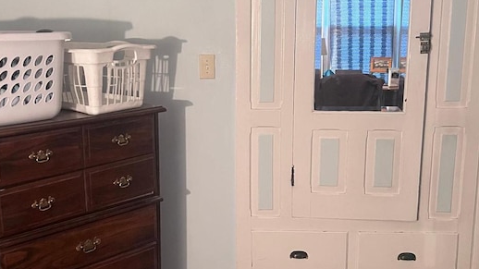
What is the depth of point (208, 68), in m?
2.719
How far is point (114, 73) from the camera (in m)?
2.316
